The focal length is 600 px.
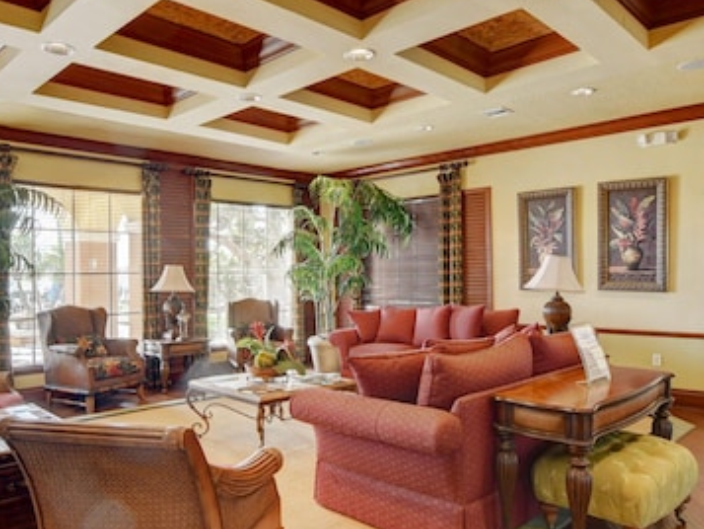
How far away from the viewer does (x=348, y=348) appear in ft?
22.5

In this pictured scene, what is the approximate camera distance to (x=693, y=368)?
5.83m

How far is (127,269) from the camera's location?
695 cm

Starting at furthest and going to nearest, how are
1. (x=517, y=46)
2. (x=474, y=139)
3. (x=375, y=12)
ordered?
(x=474, y=139)
(x=517, y=46)
(x=375, y=12)

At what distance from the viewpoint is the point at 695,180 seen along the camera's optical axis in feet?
19.0

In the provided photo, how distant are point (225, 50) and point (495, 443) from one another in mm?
3366

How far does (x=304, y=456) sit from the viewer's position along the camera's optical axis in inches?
169

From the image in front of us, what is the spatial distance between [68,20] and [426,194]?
5204mm

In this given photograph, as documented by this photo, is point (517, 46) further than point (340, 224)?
No

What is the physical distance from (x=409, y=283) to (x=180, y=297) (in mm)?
2990

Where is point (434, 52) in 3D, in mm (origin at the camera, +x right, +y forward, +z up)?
(606, 4478, 1574)

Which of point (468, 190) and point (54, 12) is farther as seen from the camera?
point (468, 190)

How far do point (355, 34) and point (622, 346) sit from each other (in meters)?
4.33

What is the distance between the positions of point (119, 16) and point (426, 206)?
509 centimetres

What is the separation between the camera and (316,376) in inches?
196

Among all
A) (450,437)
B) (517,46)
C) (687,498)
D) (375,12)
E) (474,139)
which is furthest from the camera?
(474,139)

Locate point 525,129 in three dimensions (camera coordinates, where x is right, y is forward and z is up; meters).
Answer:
(1.84, 6.50, 1.45)

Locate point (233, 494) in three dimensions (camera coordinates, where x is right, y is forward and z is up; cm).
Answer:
(-44, 217, -84)

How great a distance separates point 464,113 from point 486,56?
2.84ft

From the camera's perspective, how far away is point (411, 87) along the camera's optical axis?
16.7 feet

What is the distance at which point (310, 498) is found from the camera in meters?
3.51

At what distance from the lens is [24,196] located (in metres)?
5.70

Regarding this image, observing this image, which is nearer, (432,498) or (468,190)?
(432,498)
